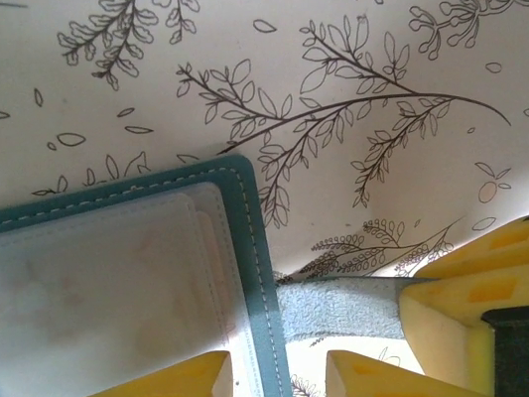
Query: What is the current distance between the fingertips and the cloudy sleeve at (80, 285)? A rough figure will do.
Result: about 2 inches
